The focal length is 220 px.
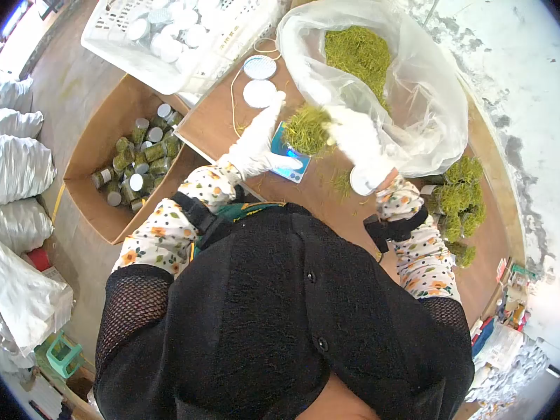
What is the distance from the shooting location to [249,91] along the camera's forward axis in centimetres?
47.4

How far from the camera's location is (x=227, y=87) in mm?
477

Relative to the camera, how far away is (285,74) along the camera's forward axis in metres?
0.488

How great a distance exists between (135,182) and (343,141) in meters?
0.964

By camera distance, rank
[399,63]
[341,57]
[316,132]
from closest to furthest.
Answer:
[316,132], [399,63], [341,57]

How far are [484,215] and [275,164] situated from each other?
73.8cm

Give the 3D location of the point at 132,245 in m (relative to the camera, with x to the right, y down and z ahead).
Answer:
(-0.203, 0.050, 0.242)

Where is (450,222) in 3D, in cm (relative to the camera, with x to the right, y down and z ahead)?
(48.5, 3.7, 47.0)

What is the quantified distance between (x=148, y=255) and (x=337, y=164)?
46.5 cm

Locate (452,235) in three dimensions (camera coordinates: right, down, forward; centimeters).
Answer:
(50.3, 7.9, 47.6)

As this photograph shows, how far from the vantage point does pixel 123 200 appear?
0.965 metres

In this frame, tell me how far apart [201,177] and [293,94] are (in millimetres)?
351

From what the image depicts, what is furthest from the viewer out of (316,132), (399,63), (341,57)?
(341,57)

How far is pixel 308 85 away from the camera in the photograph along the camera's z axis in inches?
17.24

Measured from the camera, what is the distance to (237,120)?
0.488m

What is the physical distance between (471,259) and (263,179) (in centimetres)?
74.1

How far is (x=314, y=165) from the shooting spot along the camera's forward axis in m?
0.529

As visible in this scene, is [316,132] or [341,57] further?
[341,57]

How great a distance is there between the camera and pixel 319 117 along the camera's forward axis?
0.321 meters

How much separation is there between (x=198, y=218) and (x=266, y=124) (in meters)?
0.196

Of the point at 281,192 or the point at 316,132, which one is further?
the point at 281,192

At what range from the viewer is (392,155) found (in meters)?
0.424
